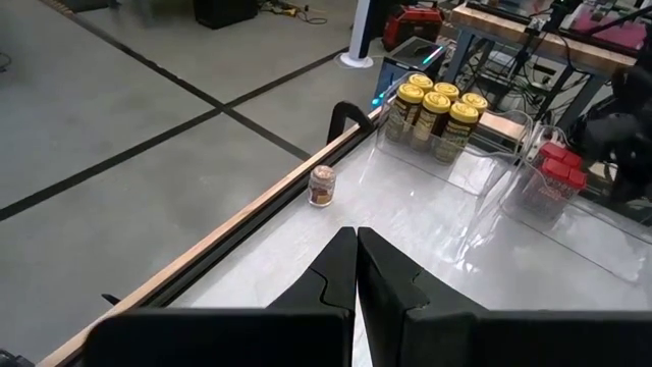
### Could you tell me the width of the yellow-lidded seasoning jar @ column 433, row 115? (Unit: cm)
5 cm

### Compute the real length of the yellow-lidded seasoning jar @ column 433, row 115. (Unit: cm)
11 cm

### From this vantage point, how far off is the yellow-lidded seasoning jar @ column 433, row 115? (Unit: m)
0.60 m

